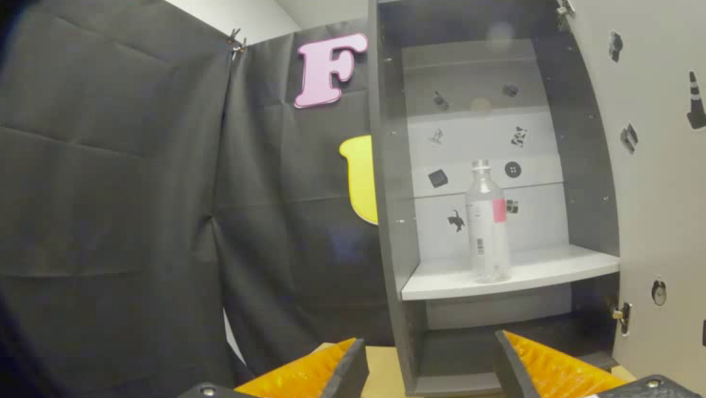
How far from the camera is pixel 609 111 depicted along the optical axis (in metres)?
0.309

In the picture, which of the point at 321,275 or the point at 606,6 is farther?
the point at 321,275

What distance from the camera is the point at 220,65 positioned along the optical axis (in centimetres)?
119.6

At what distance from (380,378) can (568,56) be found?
38.15 inches

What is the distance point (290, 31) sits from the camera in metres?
2.465

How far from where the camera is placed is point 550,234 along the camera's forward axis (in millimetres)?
608

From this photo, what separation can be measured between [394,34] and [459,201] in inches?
19.87

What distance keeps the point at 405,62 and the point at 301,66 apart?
0.532 metres

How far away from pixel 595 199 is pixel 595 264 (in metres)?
0.162

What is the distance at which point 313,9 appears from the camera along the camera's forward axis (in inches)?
93.50

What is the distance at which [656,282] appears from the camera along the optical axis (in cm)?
21.9

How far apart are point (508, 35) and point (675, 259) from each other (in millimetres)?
740

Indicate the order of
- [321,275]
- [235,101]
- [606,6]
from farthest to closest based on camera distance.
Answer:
[235,101]
[321,275]
[606,6]

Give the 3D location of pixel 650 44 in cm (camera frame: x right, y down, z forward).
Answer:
(31.6, -20.0, 17.0)

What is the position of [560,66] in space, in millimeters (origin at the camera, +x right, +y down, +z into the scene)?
(433, -332, 486)

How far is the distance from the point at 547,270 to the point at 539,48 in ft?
2.075

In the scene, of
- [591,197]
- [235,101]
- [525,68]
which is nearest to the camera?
[591,197]

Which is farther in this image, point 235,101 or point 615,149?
point 235,101

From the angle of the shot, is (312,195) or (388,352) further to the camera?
(312,195)

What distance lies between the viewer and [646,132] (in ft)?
0.747

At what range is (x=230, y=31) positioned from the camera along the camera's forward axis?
131.1 cm

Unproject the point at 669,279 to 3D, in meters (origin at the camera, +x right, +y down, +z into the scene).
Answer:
(0.350, 0.119, 0.194)

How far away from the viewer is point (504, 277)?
0.409 metres
